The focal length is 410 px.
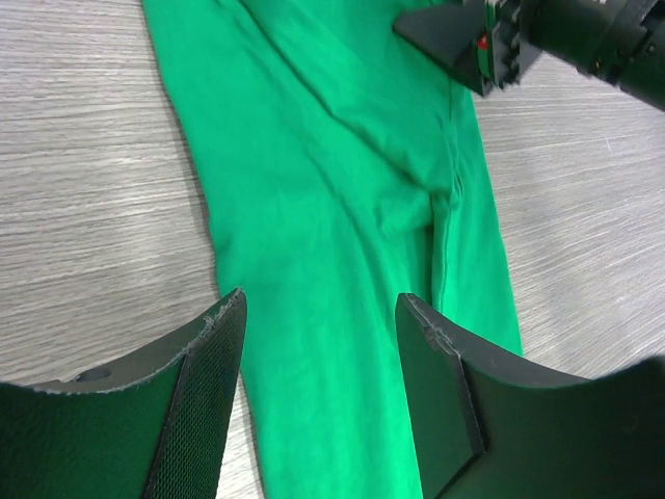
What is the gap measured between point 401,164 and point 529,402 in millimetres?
239

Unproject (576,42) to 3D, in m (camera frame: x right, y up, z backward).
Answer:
(0.125, 0.108, -0.208)

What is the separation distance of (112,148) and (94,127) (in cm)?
1.3

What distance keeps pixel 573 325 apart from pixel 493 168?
155 millimetres

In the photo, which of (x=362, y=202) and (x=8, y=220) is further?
(x=362, y=202)

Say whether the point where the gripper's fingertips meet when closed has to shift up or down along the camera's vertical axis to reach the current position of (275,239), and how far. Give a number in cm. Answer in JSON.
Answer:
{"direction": "up", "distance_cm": 2.5}

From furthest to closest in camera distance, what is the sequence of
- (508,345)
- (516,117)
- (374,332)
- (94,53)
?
(516,117) > (508,345) > (374,332) > (94,53)

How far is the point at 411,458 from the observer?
25.0 centimetres

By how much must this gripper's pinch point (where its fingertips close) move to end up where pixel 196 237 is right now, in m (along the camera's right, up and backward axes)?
(-0.068, 0.026, -0.063)

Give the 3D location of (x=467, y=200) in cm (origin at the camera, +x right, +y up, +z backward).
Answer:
(10.0, 3.9, -30.4)

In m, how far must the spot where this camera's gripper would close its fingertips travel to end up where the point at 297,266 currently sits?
0.087

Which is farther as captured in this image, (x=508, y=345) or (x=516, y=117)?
(x=516, y=117)

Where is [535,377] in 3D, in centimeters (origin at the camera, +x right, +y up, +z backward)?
(3.6, -2.2, -7.2)

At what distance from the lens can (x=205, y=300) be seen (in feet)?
0.686

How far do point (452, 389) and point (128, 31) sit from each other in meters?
0.233

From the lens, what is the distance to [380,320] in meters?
0.257

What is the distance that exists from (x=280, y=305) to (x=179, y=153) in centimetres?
9.7

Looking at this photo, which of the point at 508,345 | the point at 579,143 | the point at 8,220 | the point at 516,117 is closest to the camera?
the point at 8,220

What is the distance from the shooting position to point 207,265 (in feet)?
0.697

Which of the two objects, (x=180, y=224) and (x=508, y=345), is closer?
(x=180, y=224)

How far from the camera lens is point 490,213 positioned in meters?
0.319

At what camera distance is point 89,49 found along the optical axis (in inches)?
7.94

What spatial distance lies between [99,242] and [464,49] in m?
0.251

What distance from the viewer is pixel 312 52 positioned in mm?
256

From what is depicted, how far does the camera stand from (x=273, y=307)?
22.3 centimetres

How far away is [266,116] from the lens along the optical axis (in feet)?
0.788

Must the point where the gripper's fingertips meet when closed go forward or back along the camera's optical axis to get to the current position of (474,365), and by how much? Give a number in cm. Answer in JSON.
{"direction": "back", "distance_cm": 6.8}
